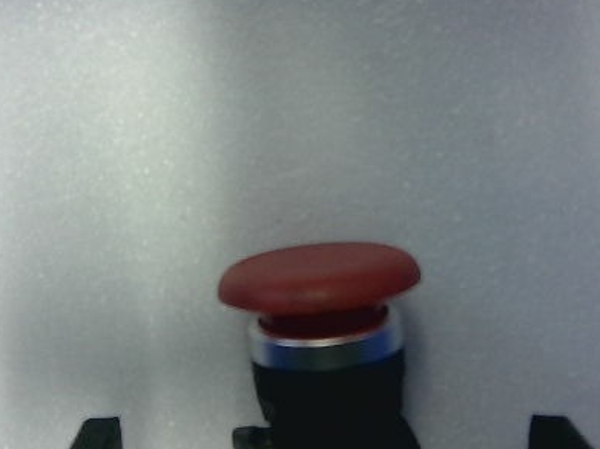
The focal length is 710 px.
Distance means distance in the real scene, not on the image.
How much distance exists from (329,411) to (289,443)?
0.01 m

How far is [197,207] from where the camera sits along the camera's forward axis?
156 mm

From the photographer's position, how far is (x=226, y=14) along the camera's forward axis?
15.3 centimetres

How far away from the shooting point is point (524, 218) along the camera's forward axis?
6.21 inches

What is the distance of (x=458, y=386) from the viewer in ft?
0.53

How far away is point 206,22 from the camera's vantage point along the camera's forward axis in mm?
153

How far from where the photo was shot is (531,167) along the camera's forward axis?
0.16m

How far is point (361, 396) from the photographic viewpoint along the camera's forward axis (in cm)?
13.0

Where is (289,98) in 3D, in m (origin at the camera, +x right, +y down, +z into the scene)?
(-0.002, -0.028, 0.154)

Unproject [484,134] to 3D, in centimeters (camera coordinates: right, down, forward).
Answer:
(4.0, -2.0, 15.6)

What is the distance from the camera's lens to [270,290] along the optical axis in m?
0.13

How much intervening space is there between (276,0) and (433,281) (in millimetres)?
71

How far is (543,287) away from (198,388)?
79 millimetres

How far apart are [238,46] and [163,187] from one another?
35mm

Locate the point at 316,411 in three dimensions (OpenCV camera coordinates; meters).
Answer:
(0.003, 0.034, 0.130)

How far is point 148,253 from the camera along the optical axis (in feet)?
0.51

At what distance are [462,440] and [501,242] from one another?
4.5 cm

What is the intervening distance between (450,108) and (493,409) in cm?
6.7
